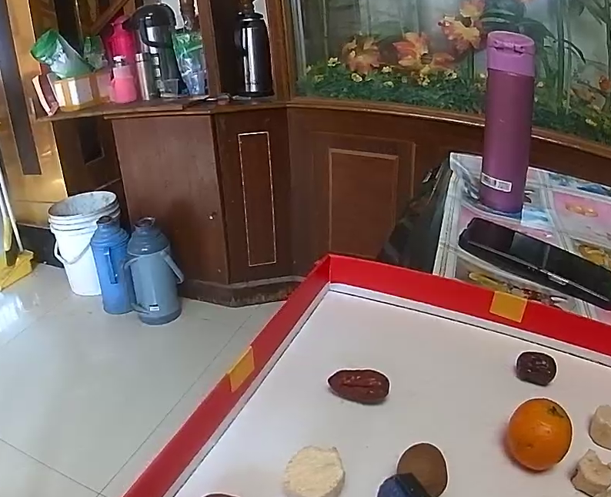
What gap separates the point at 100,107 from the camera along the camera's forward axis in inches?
63.48

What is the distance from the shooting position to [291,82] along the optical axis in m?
1.51

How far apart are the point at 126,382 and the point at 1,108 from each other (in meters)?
1.41

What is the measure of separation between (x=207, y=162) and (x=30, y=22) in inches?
39.84

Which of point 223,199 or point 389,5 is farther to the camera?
point 223,199

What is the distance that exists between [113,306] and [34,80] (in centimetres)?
99.9

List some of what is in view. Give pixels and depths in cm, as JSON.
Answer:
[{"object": "red-rimmed white tray", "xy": [285, 340], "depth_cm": 28.0}, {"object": "purple flask", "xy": [505, 124], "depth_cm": 53.6}, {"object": "black phone", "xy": [535, 270], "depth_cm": 40.9}]

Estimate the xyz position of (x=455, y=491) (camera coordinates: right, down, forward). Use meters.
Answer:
(0.075, 0.105, 0.190)

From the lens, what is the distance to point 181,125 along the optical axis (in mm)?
1478

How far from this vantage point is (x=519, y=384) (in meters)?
0.26

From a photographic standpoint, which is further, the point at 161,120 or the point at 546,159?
the point at 161,120

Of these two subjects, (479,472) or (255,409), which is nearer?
(479,472)

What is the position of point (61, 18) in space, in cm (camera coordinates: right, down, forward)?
(-96.2, -106.3, 170.7)

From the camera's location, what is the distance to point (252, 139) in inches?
59.86

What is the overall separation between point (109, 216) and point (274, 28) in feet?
3.01

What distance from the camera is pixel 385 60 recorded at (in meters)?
1.41

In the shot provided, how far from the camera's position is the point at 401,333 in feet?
0.99

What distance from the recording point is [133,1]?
1.76 m
